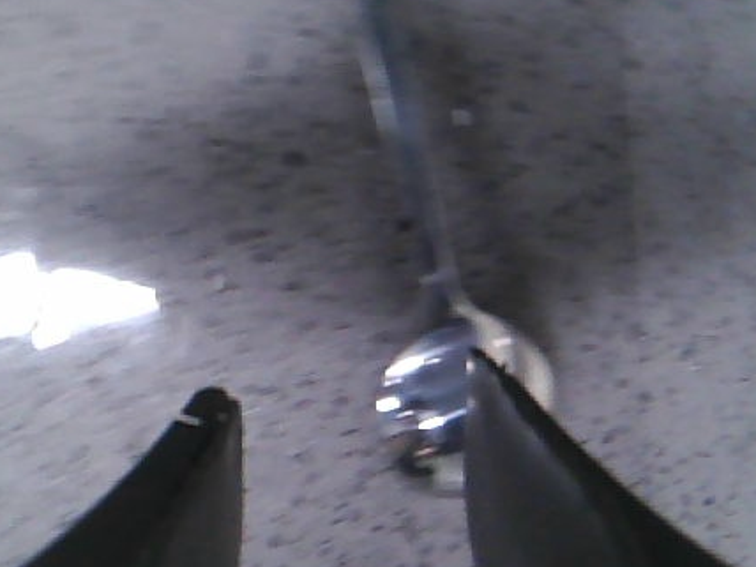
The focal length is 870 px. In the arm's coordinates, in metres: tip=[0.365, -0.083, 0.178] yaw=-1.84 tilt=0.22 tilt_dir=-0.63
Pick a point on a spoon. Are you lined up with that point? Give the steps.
Spoon: pixel (424, 389)
Going straight down, the gripper lands at: (336, 315)
Offset right in the picture ≈ 0.018 m
Offset up in the picture ≈ -0.018 m
Picture right, in the arm's axes = (cos(yaw), sin(yaw)) = (cos(-1.84), sin(-1.84)) = (-0.266, -0.964)
Picture up, in the arm's axes = (-sin(yaw), cos(yaw)) = (0.964, -0.266)
Move = offset right · picture right + offset up · picture up = 0.018 · (-0.266, -0.964) + (-0.018) · (0.964, -0.266) = (-0.022, -0.013) m
New position = tip + move = (0.365, -0.083) + (-0.022, -0.013) = (0.343, -0.096) m
Distance to move = √((-0.022)² + (-0.013)²) = 0.026 m
Lined up (within 0.02 m)? 0.026 ≥ 0.02, so no
